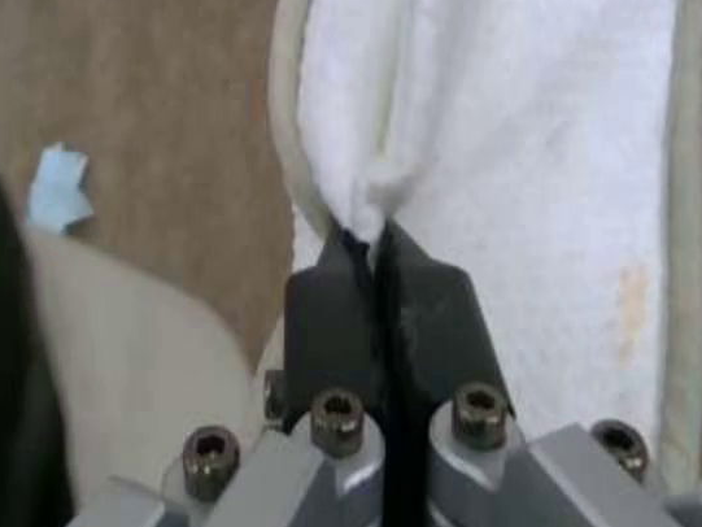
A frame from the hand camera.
> How far off is the spot at pixel (x=170, y=190) from whoever took this picture (metres)? Just the number.
0.707
> the camera and the spot at pixel (x=43, y=77) more than 0.6 m apart? Yes or no?
yes
> Is the spot at pixel (x=384, y=281) nearer to the camera than the spot at pixel (x=181, y=226), or the other way round?
spot at pixel (x=384, y=281)
> closest to cam between the spot at pixel (x=238, y=5) and the spot at pixel (x=323, y=284)?
spot at pixel (x=323, y=284)
> I want to know how far the spot at pixel (x=238, y=20) is from the camera. I need it in metres. Just the number.
0.773
> how far is it the spot at pixel (x=181, y=226) to the spot at pixel (x=170, y=190)
I need it in metres. Just the number.
0.041
